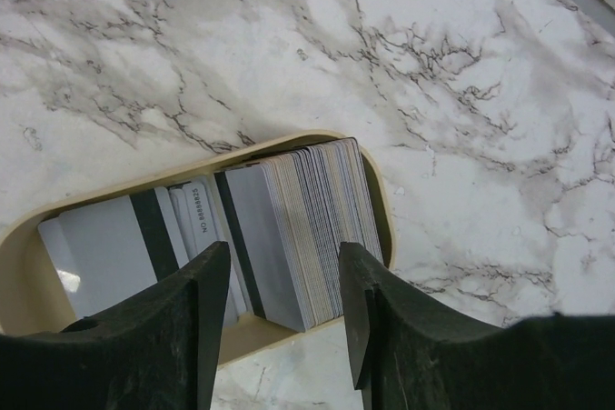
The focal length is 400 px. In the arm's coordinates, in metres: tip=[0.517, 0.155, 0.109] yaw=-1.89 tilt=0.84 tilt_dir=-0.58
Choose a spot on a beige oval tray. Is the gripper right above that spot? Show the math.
Beige oval tray: pixel (5, 270)
Spot straight below the gripper: (262, 231)
Offset right in the image ≈ -0.115 m
Offset up in the image ≈ -0.015 m
Image right, in the arm's axes = (cos(yaw), sin(yaw)) = (cos(-1.89), sin(-1.89)) = (-0.314, -0.949)
Image up, in the arm's axes = (-sin(yaw), cos(yaw)) = (0.949, -0.314)
Move = offset right × image right + offset up × image up = -0.115 × (-0.314, -0.949) + (-0.015) × (0.949, -0.314) = (0.022, 0.114) m
Goal = tip + move = (0.517, 0.155) + (0.022, 0.114) = (0.539, 0.269) m
Length of the move = √(0.022² + 0.114²) = 0.116 m
Lined up (within 0.02 m)? 0.116 ≥ 0.02, so no
